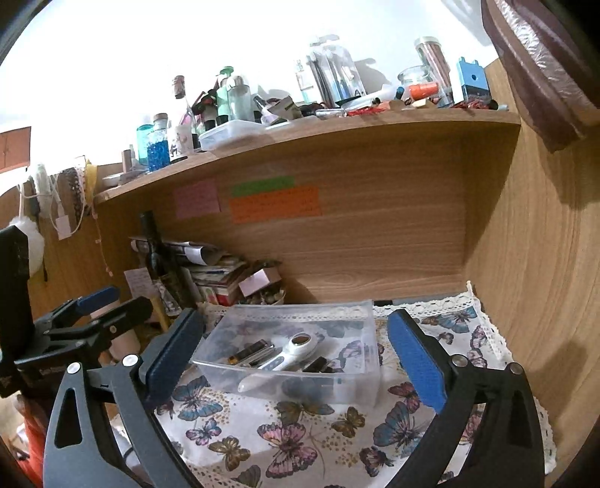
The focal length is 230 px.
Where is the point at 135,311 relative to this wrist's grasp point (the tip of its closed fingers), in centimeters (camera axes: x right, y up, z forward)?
(-11.4, -0.8, 0.2)

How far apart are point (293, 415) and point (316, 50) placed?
60.3 centimetres

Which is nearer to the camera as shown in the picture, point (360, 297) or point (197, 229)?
point (360, 297)

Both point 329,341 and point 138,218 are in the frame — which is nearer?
point 329,341

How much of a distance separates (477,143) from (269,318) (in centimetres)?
52.6

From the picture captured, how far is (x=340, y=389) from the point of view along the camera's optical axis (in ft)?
0.800

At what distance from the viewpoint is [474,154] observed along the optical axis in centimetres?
29.7

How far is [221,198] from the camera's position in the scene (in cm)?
52.4

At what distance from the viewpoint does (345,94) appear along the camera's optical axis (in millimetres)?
350

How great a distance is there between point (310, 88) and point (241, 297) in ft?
1.515

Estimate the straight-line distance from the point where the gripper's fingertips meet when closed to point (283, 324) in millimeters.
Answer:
354

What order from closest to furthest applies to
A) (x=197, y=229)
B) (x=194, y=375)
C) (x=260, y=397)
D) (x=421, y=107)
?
(x=421, y=107), (x=260, y=397), (x=194, y=375), (x=197, y=229)

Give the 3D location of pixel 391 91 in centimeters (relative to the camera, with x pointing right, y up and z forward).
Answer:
(11.7, 19.0, 21.4)

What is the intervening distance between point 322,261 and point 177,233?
0.405 metres

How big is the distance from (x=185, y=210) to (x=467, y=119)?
24.39 inches

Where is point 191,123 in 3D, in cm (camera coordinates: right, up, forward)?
(-16.7, 20.4, 31.0)

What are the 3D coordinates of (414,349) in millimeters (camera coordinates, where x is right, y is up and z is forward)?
(50, -42, 81)

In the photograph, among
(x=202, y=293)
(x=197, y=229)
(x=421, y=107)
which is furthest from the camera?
(x=197, y=229)

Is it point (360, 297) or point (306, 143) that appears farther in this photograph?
point (360, 297)

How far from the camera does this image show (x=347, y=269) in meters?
0.504

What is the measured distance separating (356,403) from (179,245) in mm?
433

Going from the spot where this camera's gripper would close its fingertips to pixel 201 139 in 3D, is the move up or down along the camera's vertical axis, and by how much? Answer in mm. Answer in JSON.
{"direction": "up", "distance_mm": 169}

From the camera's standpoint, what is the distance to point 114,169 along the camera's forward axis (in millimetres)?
422

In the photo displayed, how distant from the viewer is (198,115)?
0.400 m

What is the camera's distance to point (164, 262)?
0.413 m

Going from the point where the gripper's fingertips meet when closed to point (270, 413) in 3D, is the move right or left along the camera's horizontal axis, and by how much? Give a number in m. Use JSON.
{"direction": "left", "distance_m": 0.035}

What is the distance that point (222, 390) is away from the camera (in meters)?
0.305
